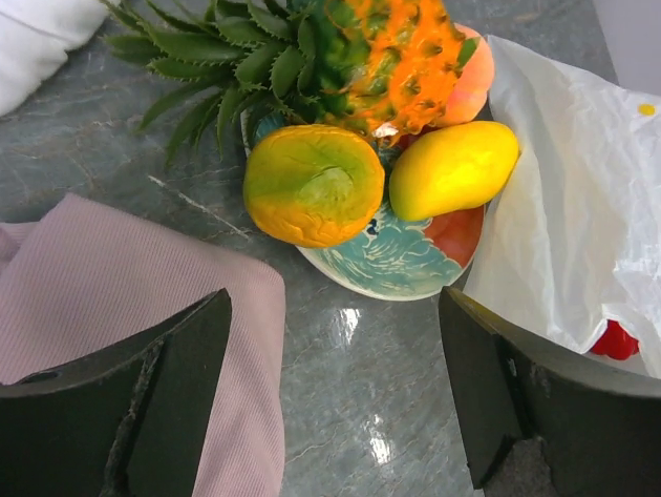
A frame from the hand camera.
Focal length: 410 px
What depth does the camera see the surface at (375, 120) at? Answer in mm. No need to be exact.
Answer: approx. 228 mm
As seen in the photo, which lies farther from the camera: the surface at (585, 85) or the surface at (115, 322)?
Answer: the surface at (585, 85)
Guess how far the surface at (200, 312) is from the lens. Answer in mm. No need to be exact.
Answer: approx. 120 mm
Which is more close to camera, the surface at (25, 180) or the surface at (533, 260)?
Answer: the surface at (25, 180)
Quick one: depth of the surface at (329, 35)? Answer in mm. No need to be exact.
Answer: approx. 202 mm
